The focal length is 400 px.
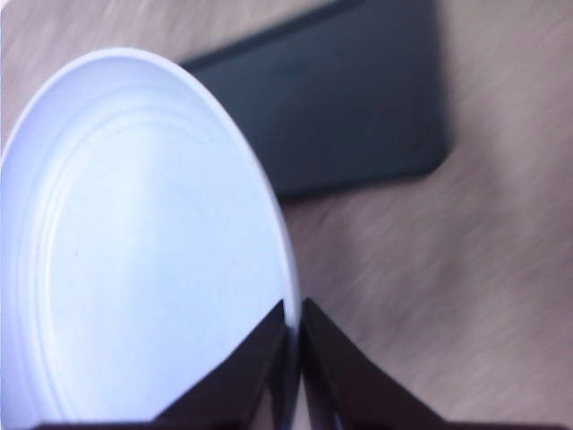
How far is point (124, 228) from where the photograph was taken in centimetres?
18.6

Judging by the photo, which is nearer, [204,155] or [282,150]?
[204,155]

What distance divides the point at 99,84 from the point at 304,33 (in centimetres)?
19.0

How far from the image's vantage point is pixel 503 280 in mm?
198

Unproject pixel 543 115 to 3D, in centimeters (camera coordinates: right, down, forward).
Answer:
(12.9, -5.1, 21.0)

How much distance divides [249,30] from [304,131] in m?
0.131

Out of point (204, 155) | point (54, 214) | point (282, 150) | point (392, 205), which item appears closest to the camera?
point (204, 155)

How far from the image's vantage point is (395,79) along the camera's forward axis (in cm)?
25.8

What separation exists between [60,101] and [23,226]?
2.90 inches

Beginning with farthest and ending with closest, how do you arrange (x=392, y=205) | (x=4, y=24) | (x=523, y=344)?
(x=4, y=24), (x=392, y=205), (x=523, y=344)

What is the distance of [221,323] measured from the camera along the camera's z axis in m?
0.150

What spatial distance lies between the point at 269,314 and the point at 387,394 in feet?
0.146

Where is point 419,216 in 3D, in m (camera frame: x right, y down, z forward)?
(0.071, 0.001, 0.229)

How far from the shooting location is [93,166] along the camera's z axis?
19.3cm

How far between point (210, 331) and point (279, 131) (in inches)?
7.10

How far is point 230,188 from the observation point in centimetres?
14.3

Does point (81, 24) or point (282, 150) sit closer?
point (282, 150)

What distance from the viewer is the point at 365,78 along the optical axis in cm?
27.1

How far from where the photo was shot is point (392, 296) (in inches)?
8.81

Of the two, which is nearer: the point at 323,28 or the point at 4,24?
the point at 323,28

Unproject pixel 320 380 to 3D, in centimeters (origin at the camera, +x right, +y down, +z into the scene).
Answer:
(0.5, 3.4, 8.3)

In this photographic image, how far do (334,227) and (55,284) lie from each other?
0.158 metres

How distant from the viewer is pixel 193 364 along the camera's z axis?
0.158m
